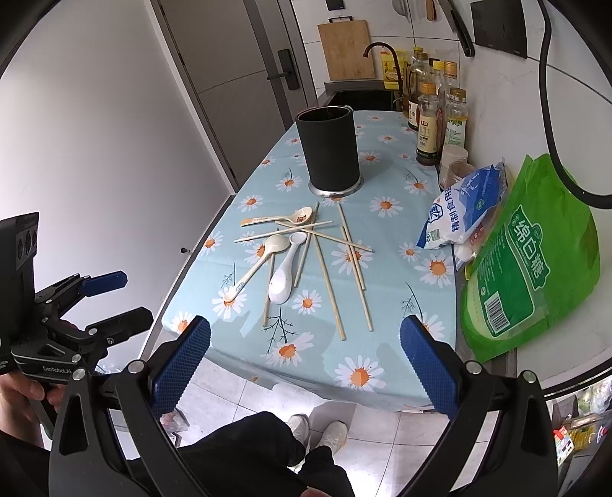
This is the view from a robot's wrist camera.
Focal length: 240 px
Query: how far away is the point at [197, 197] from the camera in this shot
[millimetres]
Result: It's roughly 1714 mm from the lens.
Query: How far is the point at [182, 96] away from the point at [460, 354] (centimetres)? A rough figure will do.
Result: roughly 202 cm
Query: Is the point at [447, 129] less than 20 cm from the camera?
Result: no
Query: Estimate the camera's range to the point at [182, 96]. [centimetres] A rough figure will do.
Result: That's 130 cm.
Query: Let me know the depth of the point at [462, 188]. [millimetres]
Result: That's 288 mm.
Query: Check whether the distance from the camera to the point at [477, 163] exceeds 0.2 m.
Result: yes
